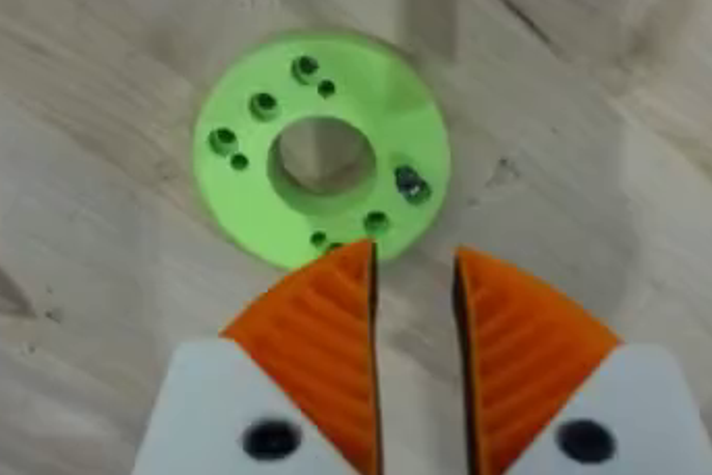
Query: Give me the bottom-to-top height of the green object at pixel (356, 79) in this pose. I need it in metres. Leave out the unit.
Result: 0.02
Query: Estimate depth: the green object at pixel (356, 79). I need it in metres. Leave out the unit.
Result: 0.25
